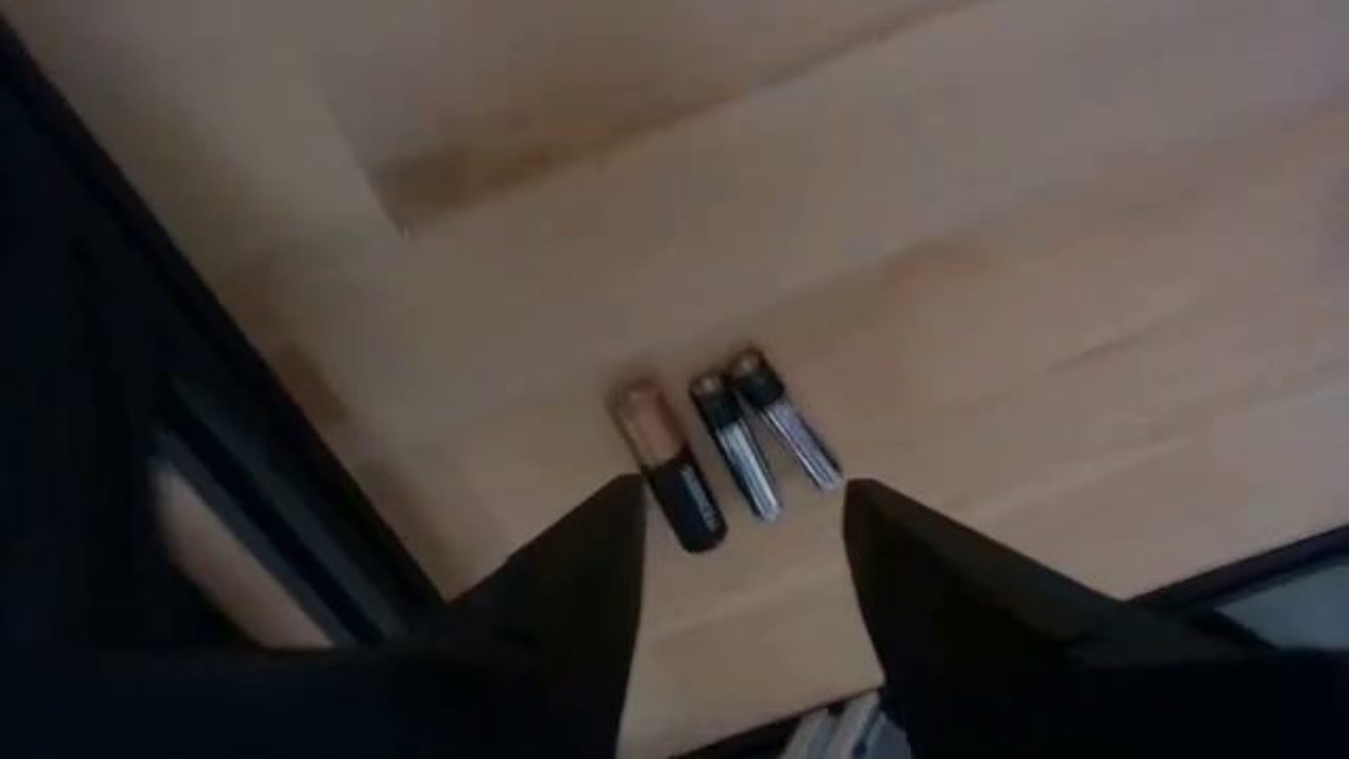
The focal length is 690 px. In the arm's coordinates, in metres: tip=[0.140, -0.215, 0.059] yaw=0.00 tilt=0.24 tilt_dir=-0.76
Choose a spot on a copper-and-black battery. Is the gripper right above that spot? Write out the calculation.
Copper-and-black battery: at (643, 414)
Going straight down, the gripper lands at: (674, 335)
Gap right in the image ≈ -0.009 m
Gap up in the image ≈ -0.018 m
Image right, in the arm's axes = (cos(yaw), sin(yaw)) = (cos(0.00), sin(0.00)) = (1.000, 0.000)
Image up, in the arm's axes = (-sin(yaw), cos(yaw)) = (0.000, 1.000)
Move = gap right × image right + gap up × image up = -0.009 × (1.000, 0.000) + (-0.018) × (0.000, 1.000) = (-0.009, -0.018) m
Goal = tip + move = (0.140, -0.215) + (-0.009, -0.018) = (0.131, -0.233) m
Length of the move = √((-0.009)² + (-0.018)²) = 0.02012 m
Lined up (within 0.02 m)? 0.02012 ≥ 0.02, so no
